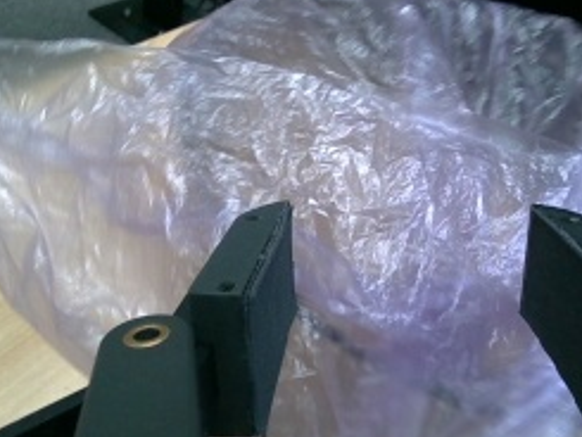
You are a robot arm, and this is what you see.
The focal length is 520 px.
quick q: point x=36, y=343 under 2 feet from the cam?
Yes.
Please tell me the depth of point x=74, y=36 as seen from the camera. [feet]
5.3
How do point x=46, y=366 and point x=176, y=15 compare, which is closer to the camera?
point x=46, y=366
